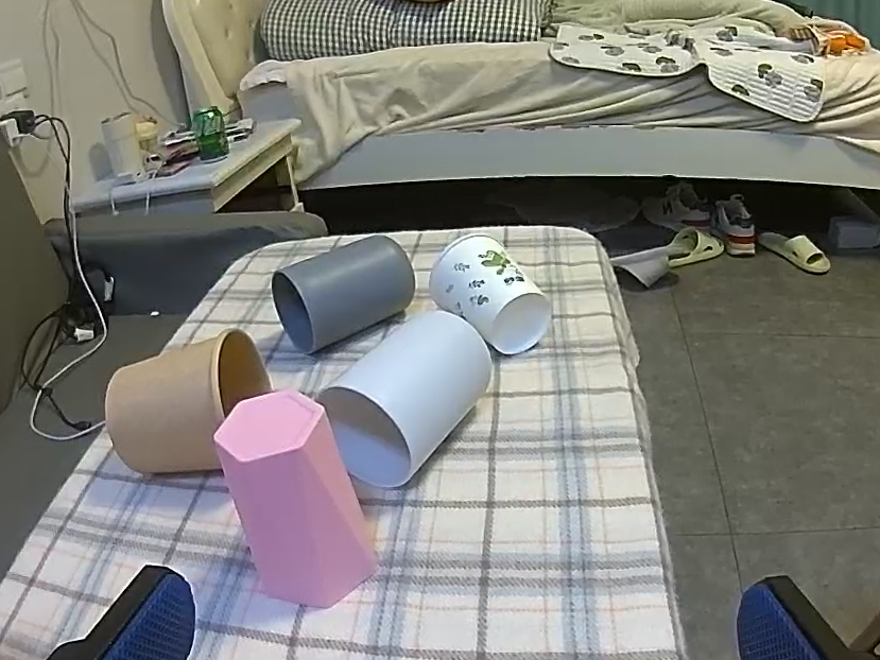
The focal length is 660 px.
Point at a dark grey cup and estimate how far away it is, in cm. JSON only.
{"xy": [337, 293], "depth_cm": 48.9}
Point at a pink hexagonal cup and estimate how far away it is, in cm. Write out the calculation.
Pixel: (307, 533)
Opposite edges: (240, 518), (350, 481)
Apparent size = sqrt((350 - 240)**2 + (518 - 481)**2) = 116 px
Real size ~ 5.5 cm
Distance = focal length * real size / apparent size = 660 * 5.5 / 116 = 31.3 cm
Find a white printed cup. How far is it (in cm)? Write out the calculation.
Pixel: (478, 279)
Opposite edges: (441, 255), (545, 330)
Apparent size = sqrt((545 - 441)**2 + (330 - 255)**2) = 128 px
Real size ~ 9.8 cm
Distance = focal length * real size / apparent size = 660 * 9.8 / 128 = 50.5 cm
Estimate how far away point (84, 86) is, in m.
1.19
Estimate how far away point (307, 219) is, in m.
1.00
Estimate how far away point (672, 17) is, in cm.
174.6
